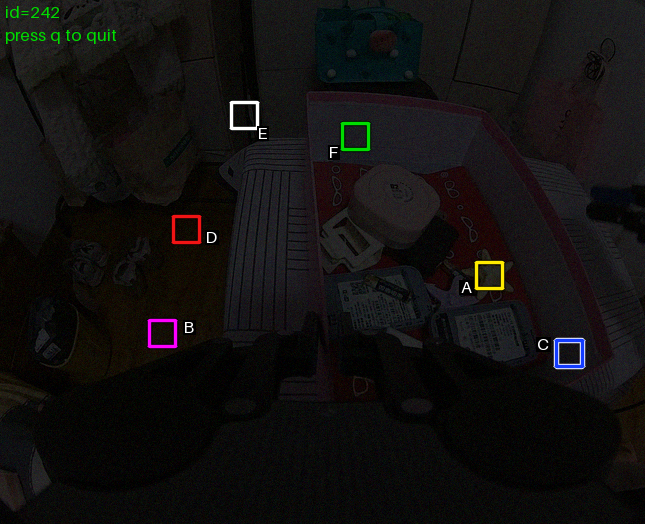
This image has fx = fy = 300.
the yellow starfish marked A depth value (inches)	10
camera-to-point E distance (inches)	48
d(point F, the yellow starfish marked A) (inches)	8
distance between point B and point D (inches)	18
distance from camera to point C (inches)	7
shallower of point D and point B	point B
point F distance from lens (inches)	12
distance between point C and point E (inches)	54
